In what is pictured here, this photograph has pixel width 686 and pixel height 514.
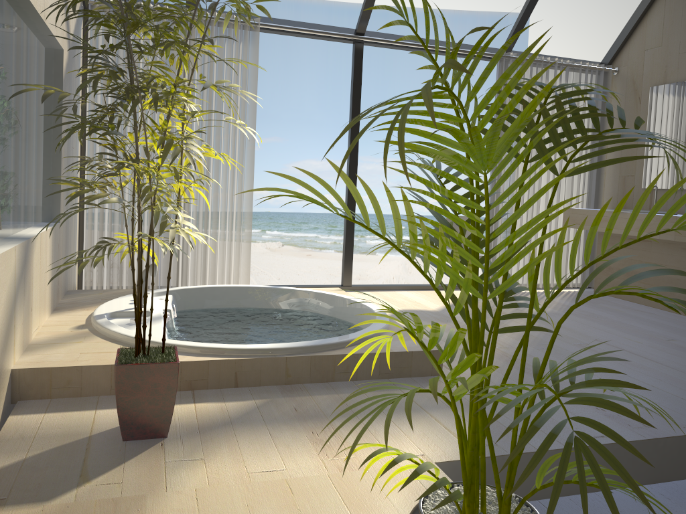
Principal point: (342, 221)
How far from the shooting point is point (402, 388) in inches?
42.8

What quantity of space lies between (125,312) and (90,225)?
4.38 feet

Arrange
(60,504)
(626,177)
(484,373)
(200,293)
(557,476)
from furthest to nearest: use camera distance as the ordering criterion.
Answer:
(626,177)
(200,293)
(60,504)
(484,373)
(557,476)

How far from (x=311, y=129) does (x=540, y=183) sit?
34.0ft

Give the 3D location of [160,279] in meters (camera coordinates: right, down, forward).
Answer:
(-1.36, 0.43, 4.42)

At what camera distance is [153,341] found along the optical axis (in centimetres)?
259

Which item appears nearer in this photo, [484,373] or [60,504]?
[484,373]

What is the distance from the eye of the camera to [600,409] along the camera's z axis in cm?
247

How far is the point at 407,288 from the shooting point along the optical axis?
512 cm

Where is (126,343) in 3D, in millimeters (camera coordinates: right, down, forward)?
(-966, 544, 2652)

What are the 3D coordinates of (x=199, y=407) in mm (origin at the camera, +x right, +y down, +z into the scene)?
(-550, 715, 2279)

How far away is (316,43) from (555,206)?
1481cm

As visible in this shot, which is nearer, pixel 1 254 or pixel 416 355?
pixel 1 254

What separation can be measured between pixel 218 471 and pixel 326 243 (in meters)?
13.7

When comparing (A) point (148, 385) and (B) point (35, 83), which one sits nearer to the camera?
(A) point (148, 385)

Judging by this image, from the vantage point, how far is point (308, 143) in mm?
15172

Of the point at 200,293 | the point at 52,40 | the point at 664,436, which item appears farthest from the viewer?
the point at 200,293

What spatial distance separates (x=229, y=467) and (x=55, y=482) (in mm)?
484

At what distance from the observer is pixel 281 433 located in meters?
2.08

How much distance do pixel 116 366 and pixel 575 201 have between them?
462 centimetres

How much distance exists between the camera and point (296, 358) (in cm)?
258

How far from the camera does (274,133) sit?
14979 mm

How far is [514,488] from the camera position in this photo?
807mm
